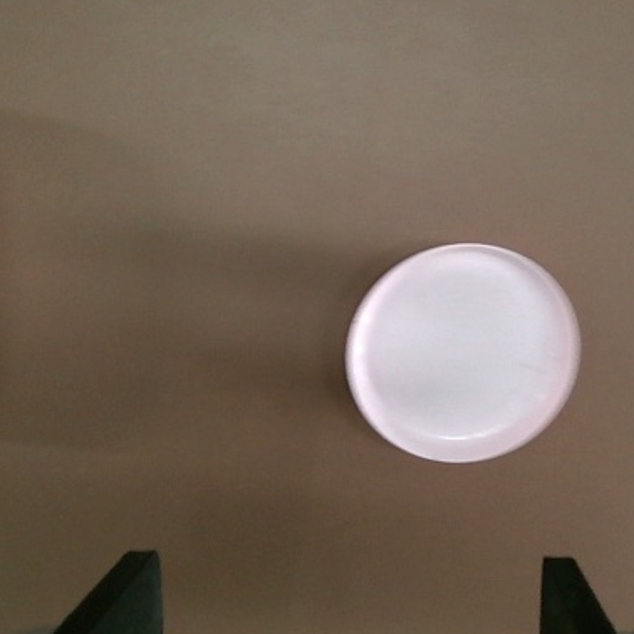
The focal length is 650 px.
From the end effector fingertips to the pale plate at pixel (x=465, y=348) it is 385mm.
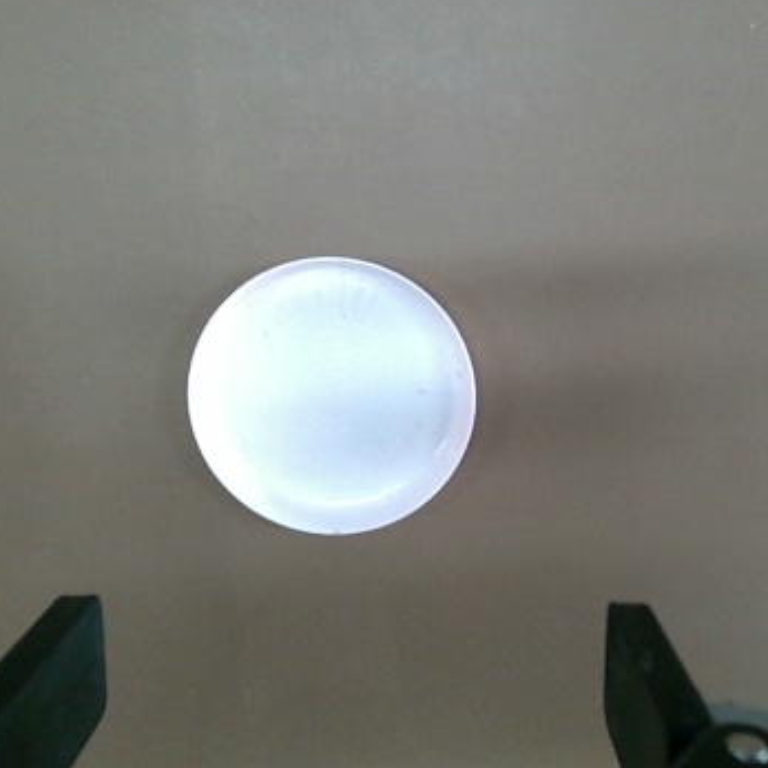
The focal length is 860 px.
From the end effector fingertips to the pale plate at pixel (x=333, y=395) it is 408mm.
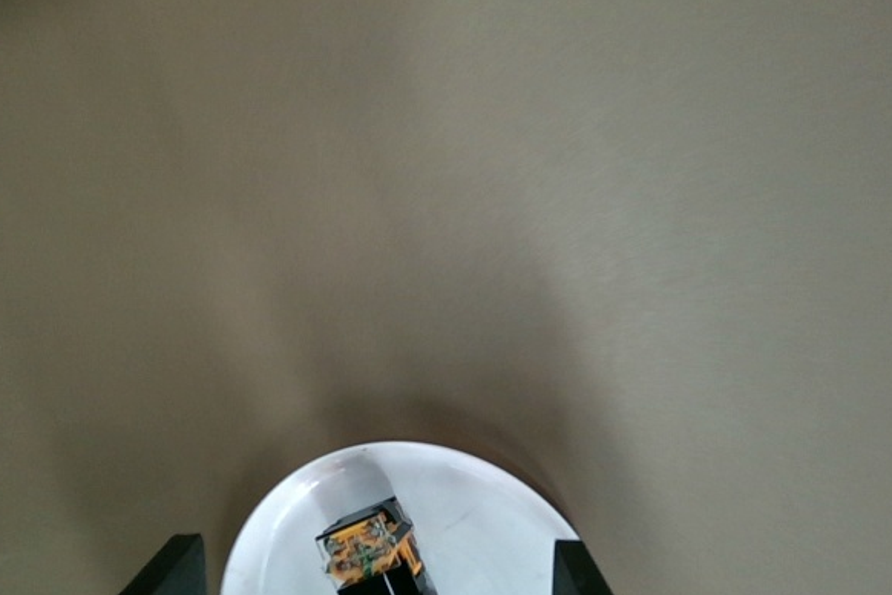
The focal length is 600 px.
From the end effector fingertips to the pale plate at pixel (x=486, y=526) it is 117mm.
